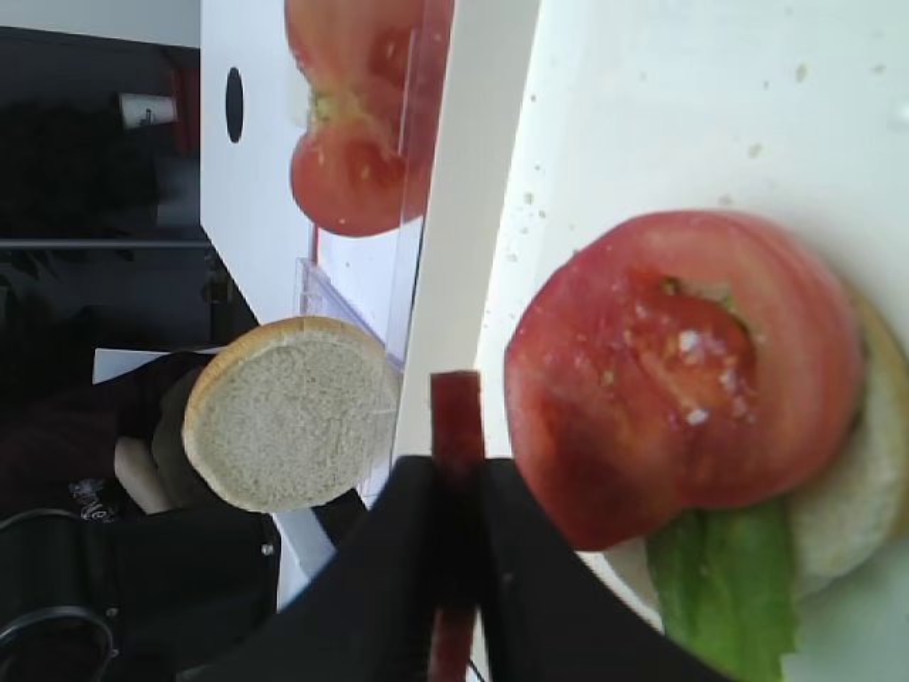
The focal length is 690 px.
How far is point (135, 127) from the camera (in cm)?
157.7
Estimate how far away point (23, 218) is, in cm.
287.2
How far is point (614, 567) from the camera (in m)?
0.17
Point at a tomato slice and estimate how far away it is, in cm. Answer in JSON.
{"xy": [683, 365], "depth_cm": 13.1}
